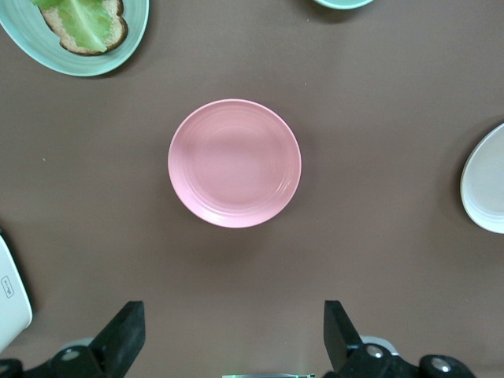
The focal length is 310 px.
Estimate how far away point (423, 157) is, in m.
0.473
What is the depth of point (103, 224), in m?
0.514
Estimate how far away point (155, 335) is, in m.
0.596
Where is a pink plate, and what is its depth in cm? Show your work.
Location: (234, 163)
Endpoints: (168, 163), (302, 163)
Size in pixels = 302 - 168 = 134 px
Real size ~ 19.9 cm
Depth = focal length * real size / size in pixels = 310 * 19.9 / 134 = 46.0 cm
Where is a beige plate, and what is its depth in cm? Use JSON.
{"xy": [484, 189], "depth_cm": 48.2}
